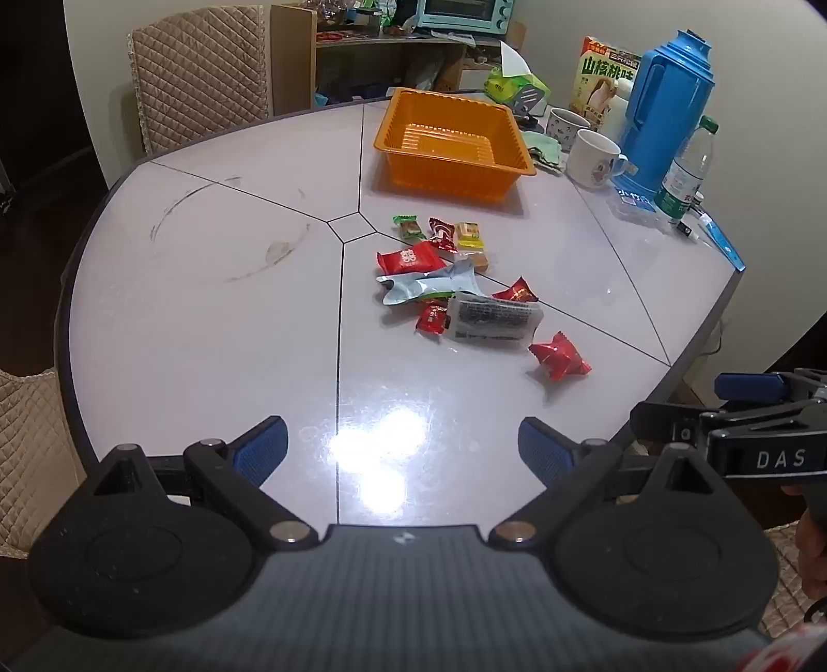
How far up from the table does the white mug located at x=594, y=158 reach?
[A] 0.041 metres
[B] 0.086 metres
B
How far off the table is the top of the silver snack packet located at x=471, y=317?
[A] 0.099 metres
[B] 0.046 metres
B
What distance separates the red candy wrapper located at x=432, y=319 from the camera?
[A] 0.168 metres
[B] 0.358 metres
B
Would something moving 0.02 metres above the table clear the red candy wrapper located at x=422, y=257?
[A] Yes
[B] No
B
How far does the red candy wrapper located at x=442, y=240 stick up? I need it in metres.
0.021 metres
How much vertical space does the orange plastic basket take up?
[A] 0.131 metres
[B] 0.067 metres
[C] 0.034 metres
B
